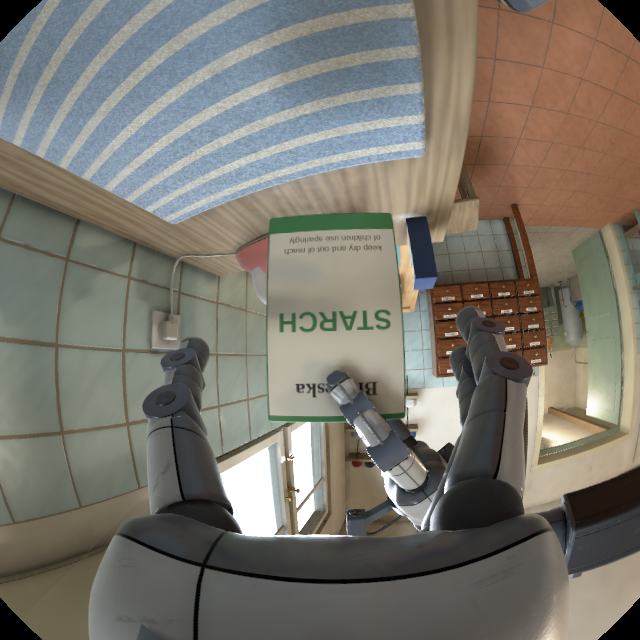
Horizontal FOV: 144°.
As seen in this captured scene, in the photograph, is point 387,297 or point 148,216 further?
point 148,216

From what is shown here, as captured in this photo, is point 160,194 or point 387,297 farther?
point 160,194

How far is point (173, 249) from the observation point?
498mm

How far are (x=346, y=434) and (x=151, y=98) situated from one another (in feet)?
7.12

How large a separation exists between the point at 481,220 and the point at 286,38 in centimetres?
228.5

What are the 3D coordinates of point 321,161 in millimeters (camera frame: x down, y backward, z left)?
(-184, -257, -2)

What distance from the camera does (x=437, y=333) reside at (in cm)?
155.9

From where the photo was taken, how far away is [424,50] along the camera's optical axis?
0.379 ft

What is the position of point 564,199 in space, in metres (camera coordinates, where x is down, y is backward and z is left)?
(-0.968, -1.205, -1.964)

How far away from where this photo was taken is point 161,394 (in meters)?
0.08

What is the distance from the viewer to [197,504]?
0.138 feet

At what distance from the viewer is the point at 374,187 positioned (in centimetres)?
33.9

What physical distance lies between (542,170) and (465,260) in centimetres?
97.6

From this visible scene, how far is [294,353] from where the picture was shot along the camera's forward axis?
0.18m

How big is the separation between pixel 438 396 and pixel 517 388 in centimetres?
198.1

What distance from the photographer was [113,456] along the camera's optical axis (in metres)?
0.33

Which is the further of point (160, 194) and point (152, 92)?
point (160, 194)

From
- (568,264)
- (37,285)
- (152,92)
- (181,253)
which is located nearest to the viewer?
(152,92)

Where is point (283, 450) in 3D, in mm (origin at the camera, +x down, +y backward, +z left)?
(576, -1019, 161)

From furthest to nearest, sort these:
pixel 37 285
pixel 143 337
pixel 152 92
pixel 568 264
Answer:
pixel 568 264
pixel 143 337
pixel 37 285
pixel 152 92

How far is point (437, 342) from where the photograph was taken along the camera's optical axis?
161.3cm

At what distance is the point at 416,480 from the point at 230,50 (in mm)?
338

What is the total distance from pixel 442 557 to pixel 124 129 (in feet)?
1.10
